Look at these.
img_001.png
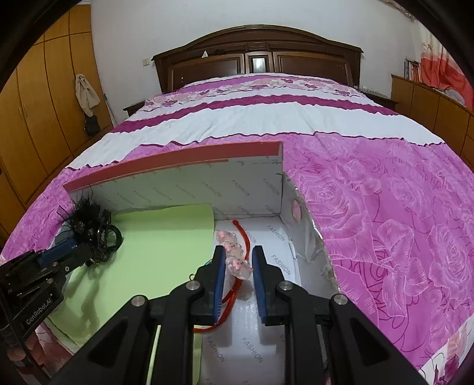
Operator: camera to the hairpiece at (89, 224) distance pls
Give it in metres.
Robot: 0.151 meters.
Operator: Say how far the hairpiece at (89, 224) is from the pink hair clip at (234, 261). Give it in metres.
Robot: 0.166 meters.
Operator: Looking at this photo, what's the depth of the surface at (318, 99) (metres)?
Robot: 0.609 meters.
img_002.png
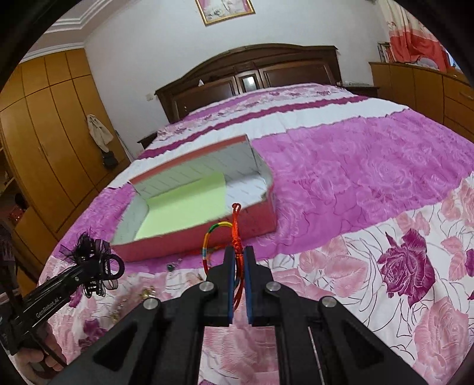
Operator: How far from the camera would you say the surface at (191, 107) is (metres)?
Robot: 1.670 meters.
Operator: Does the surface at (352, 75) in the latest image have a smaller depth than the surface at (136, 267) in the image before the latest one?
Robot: No.
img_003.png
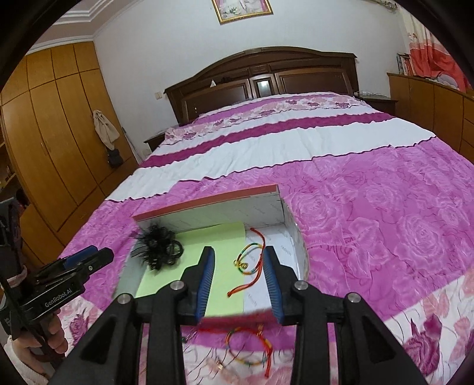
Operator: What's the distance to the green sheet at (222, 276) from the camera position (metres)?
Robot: 0.251 meters.
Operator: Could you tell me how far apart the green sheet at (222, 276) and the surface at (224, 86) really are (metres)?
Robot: 1.773 meters.
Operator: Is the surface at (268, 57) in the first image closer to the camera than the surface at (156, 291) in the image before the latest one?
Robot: No.
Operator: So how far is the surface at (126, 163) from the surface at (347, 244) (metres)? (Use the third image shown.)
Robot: 2.499 meters.
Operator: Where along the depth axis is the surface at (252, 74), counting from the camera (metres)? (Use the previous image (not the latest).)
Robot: 1.453 meters.
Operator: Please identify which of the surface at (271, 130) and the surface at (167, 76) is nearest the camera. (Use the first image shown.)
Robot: The surface at (271, 130).
